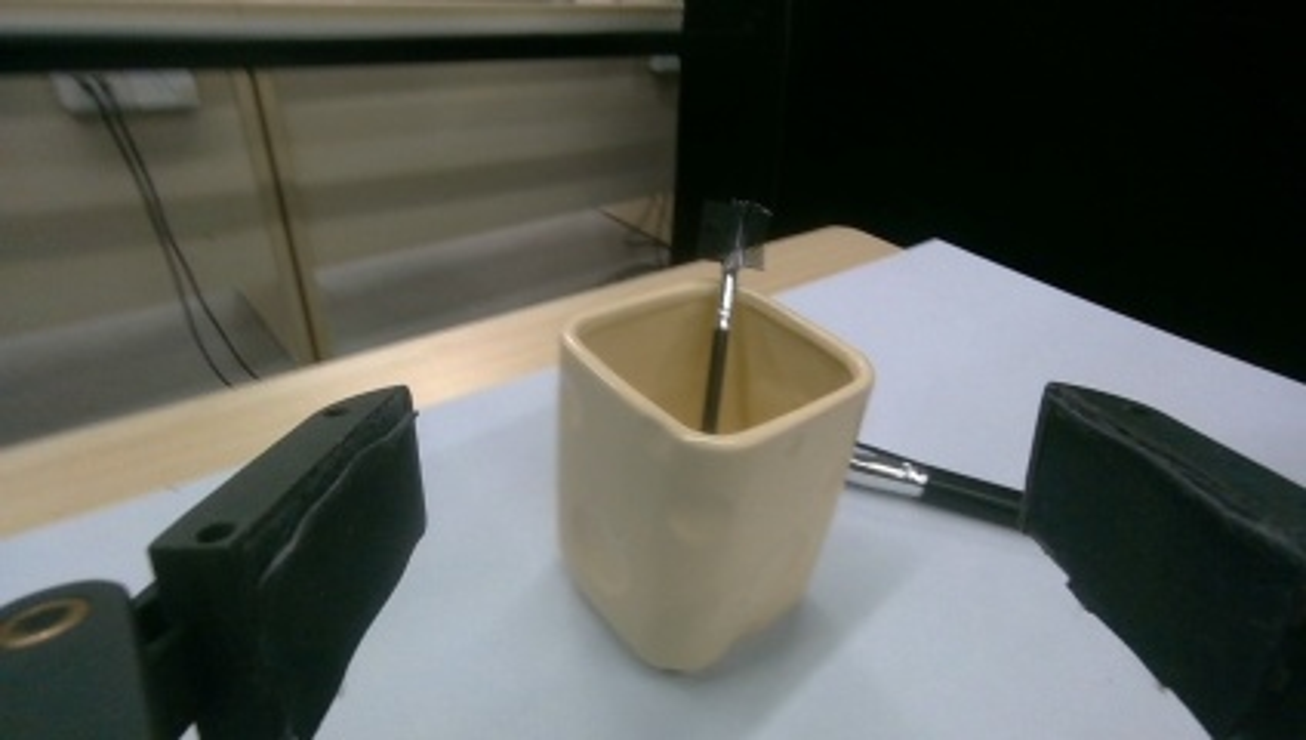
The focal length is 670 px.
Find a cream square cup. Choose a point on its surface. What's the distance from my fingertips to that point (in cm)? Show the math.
Where the fingertips would meet: pixel (711, 414), depth ≈ 11.4 cm
Cream square cup: pixel (709, 476), depth ≈ 17.6 cm
Ahead = object depth - fingertip depth = 17.6 - 11.4 = 6.2 cm
Right of the fingertips ≈ 0.5 cm
Down from the fingertips ≈ 2.0 cm
Total distance = √(ahead² + right² + down²) = √(6.2² + 0.5² + 2.0²) = 6.5 cm
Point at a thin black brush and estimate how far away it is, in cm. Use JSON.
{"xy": [728, 303], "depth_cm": 24.3}
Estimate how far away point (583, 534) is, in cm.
23.2
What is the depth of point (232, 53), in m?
0.775
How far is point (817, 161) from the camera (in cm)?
135.3
